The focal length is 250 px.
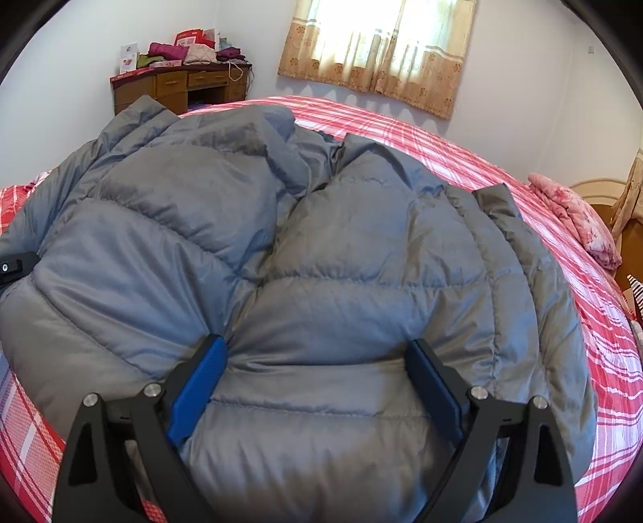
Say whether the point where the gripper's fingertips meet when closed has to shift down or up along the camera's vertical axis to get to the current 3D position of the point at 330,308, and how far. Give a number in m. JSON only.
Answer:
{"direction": "up", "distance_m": 0.022}

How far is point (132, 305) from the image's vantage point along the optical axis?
88mm

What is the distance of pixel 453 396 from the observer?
0.066m

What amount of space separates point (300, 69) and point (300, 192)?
7.014ft

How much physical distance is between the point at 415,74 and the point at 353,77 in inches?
19.70

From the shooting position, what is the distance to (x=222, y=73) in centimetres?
137.5

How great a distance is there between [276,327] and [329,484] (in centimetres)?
6.9

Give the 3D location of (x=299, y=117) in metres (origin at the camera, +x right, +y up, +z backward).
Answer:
(-0.034, 0.402, -0.540)

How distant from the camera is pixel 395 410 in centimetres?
8.6

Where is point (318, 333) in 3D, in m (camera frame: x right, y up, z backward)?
(0.002, -0.025, -0.101)

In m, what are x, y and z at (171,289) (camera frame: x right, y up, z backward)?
(-0.065, -0.007, -0.100)

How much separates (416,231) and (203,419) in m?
0.143

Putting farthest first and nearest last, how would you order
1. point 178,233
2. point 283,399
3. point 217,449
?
1. point 178,233
2. point 283,399
3. point 217,449

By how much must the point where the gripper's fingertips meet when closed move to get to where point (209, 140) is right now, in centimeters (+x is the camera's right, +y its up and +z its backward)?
(-7.8, 13.6, -2.2)

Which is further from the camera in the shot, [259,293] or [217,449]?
[259,293]

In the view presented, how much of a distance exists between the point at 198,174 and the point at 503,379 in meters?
0.203

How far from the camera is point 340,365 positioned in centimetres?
10.3

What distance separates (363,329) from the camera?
102 mm

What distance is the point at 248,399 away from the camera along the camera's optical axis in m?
0.087

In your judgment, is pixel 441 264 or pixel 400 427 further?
pixel 441 264

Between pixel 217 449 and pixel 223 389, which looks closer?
pixel 217 449

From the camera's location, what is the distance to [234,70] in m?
1.449

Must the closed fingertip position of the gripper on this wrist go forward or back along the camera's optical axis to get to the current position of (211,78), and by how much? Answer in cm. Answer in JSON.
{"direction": "forward", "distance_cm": 118.3}

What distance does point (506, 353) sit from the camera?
3.66 inches

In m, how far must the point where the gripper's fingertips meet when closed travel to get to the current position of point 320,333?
0.030

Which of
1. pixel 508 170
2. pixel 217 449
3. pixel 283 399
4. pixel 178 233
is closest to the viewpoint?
pixel 217 449

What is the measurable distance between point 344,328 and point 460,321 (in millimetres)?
60
